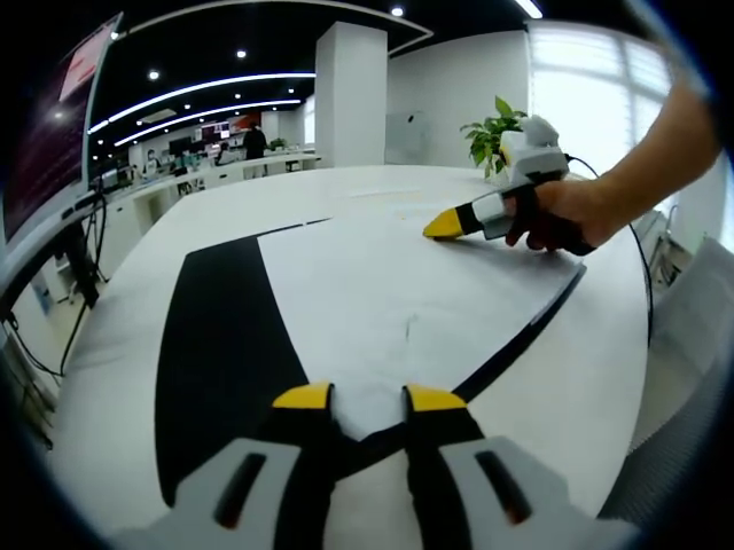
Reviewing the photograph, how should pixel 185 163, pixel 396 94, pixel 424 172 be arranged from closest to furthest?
pixel 424 172, pixel 396 94, pixel 185 163

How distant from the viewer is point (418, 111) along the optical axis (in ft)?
9.01

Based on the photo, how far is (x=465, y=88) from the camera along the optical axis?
215.0 centimetres

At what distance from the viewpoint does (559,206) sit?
0.17 meters

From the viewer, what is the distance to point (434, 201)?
0.48m

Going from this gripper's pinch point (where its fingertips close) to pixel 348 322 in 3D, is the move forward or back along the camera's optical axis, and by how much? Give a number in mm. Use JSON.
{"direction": "forward", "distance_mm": 51}

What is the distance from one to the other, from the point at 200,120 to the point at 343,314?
25.102 feet

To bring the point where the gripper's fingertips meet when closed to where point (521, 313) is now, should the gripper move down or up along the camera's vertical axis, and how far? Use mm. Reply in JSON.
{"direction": "up", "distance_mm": 27}

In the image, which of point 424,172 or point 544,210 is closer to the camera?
point 544,210

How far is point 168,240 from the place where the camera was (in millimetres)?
325

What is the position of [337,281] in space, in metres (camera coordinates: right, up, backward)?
(-0.028, -0.006, -0.211)

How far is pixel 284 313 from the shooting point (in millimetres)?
175

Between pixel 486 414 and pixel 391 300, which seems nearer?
pixel 486 414

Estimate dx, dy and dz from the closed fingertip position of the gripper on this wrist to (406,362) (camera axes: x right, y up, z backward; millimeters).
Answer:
(19, 6, -19)

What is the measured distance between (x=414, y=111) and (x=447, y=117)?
52.1cm

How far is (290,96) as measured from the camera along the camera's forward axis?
5.12 m

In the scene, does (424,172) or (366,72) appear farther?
(366,72)

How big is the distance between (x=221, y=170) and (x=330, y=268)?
221.7 cm

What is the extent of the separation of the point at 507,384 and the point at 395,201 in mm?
418

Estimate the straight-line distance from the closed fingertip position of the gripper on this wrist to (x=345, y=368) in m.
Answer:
0.02

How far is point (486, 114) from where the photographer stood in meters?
2.07

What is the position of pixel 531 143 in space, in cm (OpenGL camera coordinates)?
(16.6, 13.4, -17.7)

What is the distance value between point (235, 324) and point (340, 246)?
14.6cm

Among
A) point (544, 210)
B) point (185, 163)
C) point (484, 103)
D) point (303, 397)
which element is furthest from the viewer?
point (185, 163)

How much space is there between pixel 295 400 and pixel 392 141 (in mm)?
3848

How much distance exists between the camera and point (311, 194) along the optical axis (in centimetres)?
53.9

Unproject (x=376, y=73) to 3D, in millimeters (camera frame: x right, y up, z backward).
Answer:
(96, 2482, -2215)
